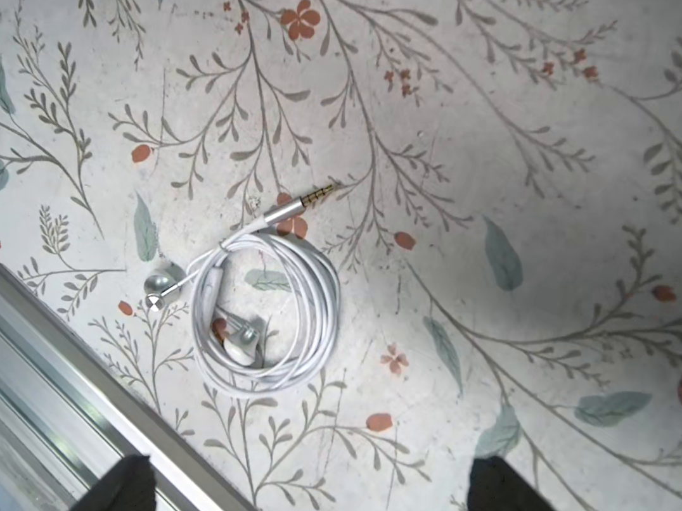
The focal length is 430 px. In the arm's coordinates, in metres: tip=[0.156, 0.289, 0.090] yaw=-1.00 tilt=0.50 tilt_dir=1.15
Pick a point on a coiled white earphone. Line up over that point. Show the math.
Coiled white earphone: at (272, 310)
Going straight down, the gripper lands at: (379, 355)
Error right in the image ~ -0.047 m
Error up in the image ~ 0.015 m
Image right, in the arm's axes = (cos(yaw), sin(yaw)) = (cos(-1.00), sin(-1.00)) = (0.540, -0.841)
Image up, in the arm's axes = (-sin(yaw), cos(yaw)) = (0.841, 0.540)
Move = error right * image right + error up * image up = -0.047 * (0.540, -0.841) + 0.015 * (0.841, 0.540) = (-0.013, 0.048) m
Goal = tip + move = (0.156, 0.289) + (-0.013, 0.048) = (0.143, 0.337) m
Length of the move = sqrt((-0.013)**2 + 0.048**2) = 0.050 m
Lined up before moving (within 0.02 m)? 0.050 >= 0.02, so no
